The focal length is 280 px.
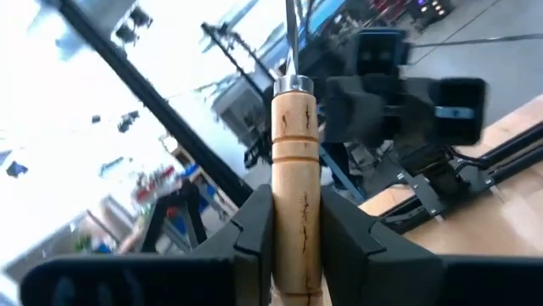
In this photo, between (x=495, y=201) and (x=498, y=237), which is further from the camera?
(x=495, y=201)

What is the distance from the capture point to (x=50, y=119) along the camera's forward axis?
3151 millimetres

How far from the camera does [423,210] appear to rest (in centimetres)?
55.9

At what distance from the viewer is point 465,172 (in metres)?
0.548

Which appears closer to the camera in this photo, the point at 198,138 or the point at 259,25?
the point at 198,138

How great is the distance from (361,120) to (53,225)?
4.870m

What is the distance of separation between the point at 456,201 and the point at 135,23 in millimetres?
4284

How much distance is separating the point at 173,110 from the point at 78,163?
4189 mm

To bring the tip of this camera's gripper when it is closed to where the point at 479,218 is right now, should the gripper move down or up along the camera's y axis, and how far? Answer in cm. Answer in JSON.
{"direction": "down", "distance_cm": 9.9}

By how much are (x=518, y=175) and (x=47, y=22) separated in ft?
11.467

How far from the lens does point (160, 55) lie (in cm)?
383.3

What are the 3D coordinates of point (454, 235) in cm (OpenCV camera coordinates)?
(32.8, 15.1, 48.8)

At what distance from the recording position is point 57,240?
3.830 metres

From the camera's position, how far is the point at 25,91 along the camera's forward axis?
275.7 centimetres

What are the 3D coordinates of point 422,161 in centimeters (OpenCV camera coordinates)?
(29.1, 2.0, 52.4)

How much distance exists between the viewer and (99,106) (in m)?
3.554

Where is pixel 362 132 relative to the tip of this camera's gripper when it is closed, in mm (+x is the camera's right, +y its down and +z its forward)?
(73, -36, 142)

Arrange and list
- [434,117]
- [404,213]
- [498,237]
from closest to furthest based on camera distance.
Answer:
[434,117] < [498,237] < [404,213]

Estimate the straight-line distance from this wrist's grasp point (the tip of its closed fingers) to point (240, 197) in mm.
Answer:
519

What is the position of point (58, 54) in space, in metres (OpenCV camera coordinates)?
(-2.195, -0.996, 2.822)

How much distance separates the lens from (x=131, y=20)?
370.0 centimetres

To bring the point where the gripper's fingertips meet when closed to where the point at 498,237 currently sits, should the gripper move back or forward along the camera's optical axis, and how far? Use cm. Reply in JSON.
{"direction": "forward", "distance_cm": 32.1}

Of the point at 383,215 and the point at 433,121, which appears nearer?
the point at 433,121

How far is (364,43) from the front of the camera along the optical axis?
27.9cm

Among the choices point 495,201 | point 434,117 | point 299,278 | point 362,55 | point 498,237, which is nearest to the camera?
point 299,278

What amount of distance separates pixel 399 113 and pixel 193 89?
3.948m

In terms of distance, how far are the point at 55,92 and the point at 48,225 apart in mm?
1992
